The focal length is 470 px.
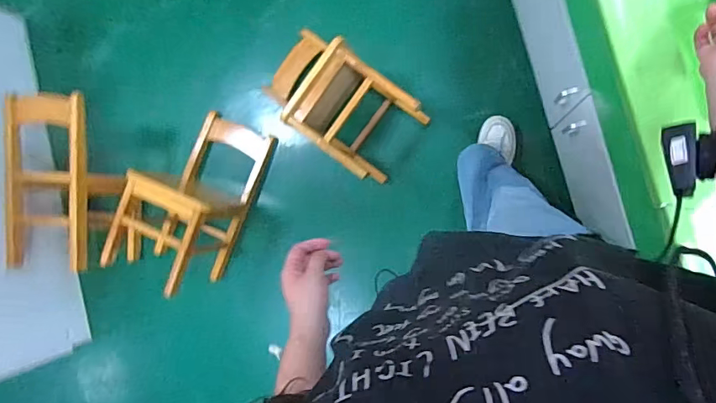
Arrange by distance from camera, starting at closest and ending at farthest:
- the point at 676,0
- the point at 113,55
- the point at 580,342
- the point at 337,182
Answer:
the point at 580,342, the point at 676,0, the point at 337,182, the point at 113,55

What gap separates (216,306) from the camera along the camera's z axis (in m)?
1.742

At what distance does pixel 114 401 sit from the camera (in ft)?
6.044

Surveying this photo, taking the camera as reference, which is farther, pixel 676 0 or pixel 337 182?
pixel 337 182

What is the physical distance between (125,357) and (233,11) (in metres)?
1.346

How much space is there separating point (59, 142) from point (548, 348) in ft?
6.587

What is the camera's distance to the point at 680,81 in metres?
0.567

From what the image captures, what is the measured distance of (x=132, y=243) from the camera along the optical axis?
5.624 feet

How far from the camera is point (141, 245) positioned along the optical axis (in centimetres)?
173.7

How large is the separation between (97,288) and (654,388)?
1.963 metres

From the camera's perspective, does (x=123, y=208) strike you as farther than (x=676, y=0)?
Yes

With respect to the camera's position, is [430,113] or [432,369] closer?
[432,369]

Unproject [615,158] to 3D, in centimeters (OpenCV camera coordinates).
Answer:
(43.7, -7.3, 76.7)

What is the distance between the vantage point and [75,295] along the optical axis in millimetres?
1784

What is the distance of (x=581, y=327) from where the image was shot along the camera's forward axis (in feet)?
0.659

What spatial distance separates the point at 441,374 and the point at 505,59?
52.85 inches

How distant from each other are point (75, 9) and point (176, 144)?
573mm

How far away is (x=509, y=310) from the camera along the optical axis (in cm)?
23.4

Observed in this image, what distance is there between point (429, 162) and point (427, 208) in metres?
0.159

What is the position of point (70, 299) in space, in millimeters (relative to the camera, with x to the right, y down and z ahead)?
(-1019, 350, 1771)

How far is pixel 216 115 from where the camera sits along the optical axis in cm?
167.1

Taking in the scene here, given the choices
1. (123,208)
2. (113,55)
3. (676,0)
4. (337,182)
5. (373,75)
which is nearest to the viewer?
(676,0)

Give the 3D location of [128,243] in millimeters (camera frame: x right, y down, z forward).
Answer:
(-791, 145, 1703)
